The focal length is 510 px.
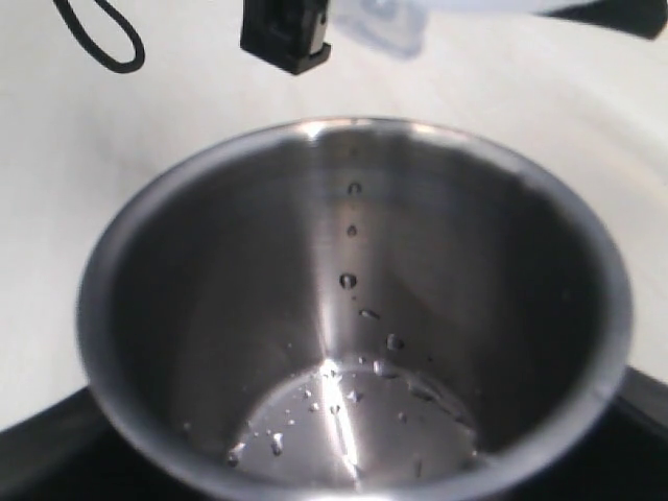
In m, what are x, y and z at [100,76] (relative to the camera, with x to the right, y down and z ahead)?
(-0.138, -0.091, 0.309)

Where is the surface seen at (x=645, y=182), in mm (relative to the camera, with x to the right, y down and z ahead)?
(127, -19, 211)

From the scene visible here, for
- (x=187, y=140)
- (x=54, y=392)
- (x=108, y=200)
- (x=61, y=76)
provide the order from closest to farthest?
(x=54, y=392) → (x=108, y=200) → (x=187, y=140) → (x=61, y=76)

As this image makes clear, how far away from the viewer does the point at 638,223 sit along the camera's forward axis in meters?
0.194

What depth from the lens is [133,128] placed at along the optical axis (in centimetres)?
26.3

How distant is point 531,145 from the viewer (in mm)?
235

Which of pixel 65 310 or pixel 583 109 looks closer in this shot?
pixel 65 310

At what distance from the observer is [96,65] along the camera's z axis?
12.68 inches

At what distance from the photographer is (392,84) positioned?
28.5 centimetres

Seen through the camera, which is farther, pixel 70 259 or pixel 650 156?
pixel 650 156

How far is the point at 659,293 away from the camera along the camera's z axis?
169 millimetres

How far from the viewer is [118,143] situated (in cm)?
25.4

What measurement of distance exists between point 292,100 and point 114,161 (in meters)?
0.096

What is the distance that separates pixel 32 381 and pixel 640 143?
25.4 cm

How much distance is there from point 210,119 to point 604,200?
0.614ft

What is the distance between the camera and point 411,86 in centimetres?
28.2

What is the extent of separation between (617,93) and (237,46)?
0.732 feet
